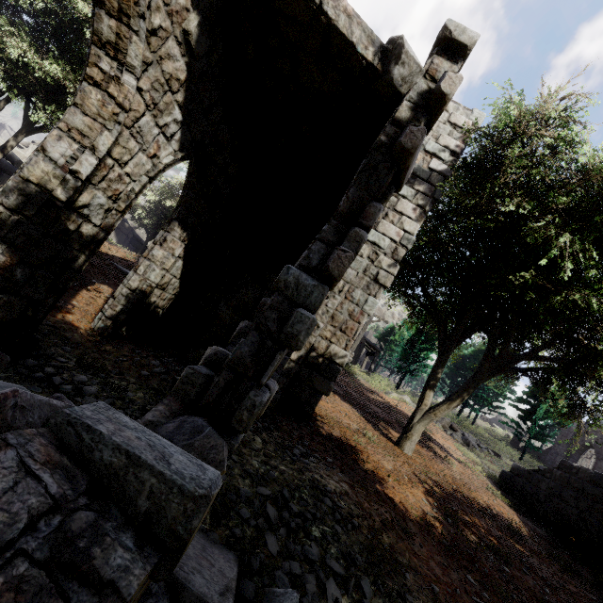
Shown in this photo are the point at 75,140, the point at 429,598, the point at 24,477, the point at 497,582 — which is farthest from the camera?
the point at 497,582

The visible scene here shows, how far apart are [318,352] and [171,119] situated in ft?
19.1

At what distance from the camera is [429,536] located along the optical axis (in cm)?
518

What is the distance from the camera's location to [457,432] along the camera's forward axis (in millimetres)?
18250

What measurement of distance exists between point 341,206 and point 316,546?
405cm

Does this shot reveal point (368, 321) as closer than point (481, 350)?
Yes

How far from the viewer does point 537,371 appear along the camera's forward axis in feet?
32.6

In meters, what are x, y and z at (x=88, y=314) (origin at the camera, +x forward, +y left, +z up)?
(6.25, 4.42, -0.26)

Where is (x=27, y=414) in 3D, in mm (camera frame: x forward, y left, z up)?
(1797, 1631, -671)

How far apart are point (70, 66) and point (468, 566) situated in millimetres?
14507

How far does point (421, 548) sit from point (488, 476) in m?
10.7

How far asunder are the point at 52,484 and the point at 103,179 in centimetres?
397

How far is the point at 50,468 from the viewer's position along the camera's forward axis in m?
1.16

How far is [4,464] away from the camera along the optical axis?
3.44ft

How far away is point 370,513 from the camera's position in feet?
15.8

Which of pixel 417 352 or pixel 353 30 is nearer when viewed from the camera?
pixel 353 30

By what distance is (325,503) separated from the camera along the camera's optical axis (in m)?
4.39

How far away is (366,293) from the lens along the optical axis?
8195 mm

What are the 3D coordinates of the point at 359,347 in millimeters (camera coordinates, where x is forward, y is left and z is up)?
(35062, -6739, -5314)

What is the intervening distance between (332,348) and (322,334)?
424mm

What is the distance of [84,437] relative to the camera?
135cm

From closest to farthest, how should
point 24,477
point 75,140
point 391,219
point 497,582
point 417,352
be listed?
point 24,477, point 75,140, point 497,582, point 391,219, point 417,352

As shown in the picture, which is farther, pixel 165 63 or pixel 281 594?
pixel 165 63
